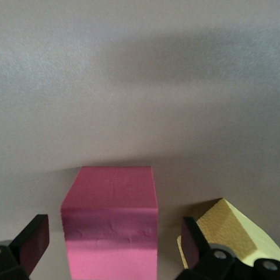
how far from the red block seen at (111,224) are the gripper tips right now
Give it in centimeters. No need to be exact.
It measures 3 cm.
